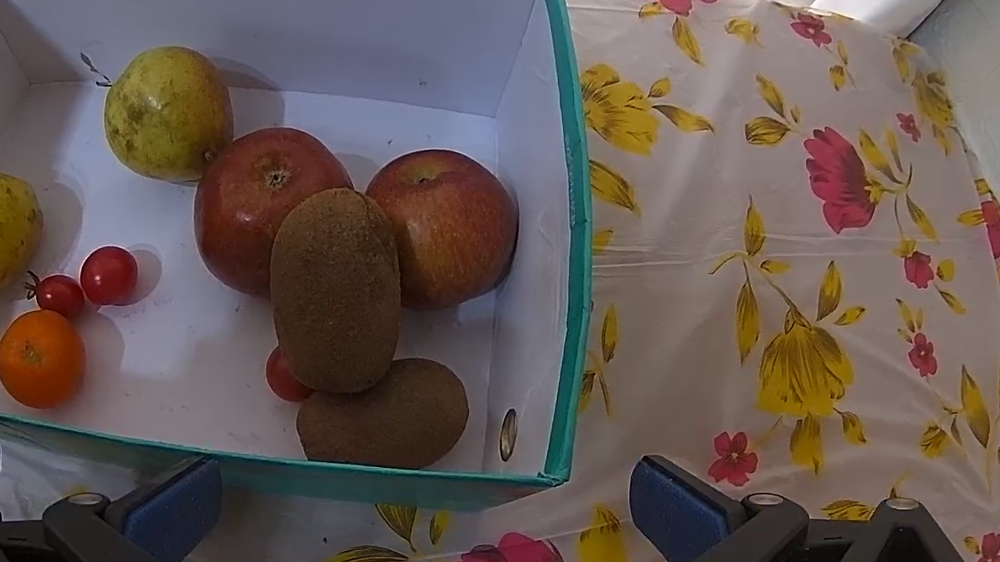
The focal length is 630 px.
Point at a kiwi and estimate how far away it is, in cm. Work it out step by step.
Pixel: (332, 259)
Endpoints: (327, 190), (342, 392)
Span in pixels = √((342 - 327)² + (392 - 190)²) = 203 px
True span ≈ 7.1 cm
Depth = focal length · true span / span in pixels = 630 · 7.1 / 203 = 22.0 cm
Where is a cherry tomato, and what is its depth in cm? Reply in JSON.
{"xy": [108, 278], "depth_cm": 25.4}
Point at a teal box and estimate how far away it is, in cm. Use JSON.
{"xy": [379, 43], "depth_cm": 28.2}
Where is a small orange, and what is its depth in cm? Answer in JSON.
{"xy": [38, 357], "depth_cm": 22.2}
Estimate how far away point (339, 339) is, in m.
0.211
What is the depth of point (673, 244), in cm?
31.2
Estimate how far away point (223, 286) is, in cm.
27.7
